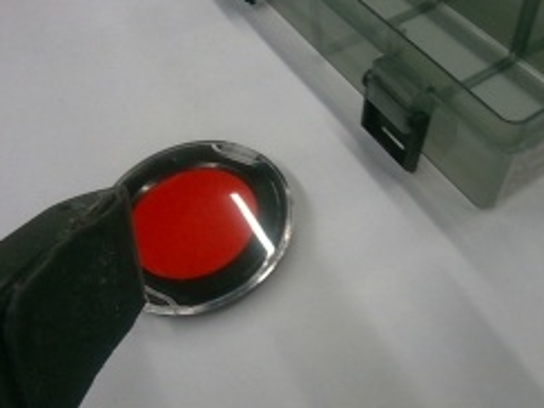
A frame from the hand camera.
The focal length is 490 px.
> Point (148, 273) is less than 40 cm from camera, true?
yes
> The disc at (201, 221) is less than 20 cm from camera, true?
yes
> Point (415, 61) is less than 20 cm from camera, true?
yes
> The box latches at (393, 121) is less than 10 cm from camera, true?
no
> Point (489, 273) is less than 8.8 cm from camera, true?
no
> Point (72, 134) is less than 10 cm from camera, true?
no
